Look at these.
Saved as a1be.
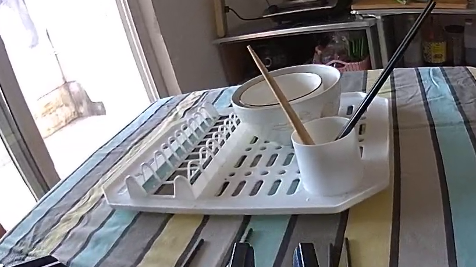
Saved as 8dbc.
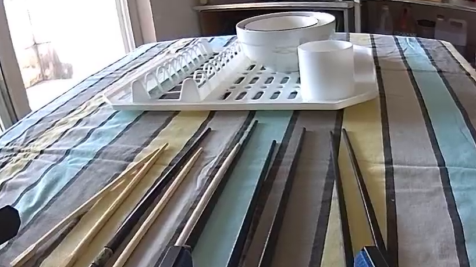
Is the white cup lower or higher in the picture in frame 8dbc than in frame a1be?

Higher.

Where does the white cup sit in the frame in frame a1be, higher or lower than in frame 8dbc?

Lower.

